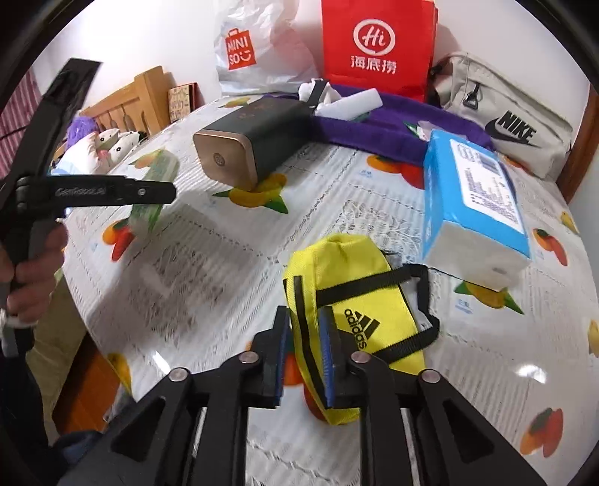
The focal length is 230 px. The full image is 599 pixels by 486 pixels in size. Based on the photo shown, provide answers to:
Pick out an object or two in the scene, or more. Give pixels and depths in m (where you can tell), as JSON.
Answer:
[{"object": "blue tissue pack", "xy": [476, 202], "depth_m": 0.130}, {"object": "yellow pouch", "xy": [348, 310], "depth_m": 0.132}, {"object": "grey Nike bag", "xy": [505, 120]}]

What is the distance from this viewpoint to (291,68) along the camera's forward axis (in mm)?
375

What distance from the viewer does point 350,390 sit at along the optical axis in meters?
0.065

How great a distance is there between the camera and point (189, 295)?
0.515 feet

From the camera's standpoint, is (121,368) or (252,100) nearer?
(121,368)

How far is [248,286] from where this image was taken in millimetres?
162

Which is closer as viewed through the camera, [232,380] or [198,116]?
[232,380]

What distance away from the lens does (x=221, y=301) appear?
0.509 ft

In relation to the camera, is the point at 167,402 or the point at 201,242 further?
the point at 201,242

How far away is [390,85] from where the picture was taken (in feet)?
1.149

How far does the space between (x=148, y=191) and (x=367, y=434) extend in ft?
0.624

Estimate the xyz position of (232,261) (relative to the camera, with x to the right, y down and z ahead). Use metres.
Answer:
(-0.057, 0.005, 0.175)

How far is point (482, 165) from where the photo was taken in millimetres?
160

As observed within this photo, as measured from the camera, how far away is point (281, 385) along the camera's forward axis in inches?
2.76

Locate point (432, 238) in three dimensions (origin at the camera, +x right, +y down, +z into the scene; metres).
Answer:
(0.092, -0.012, 0.149)

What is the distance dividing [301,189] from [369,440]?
21.4 cm

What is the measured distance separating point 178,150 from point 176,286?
254mm

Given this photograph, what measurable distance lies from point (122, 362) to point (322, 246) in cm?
17.4
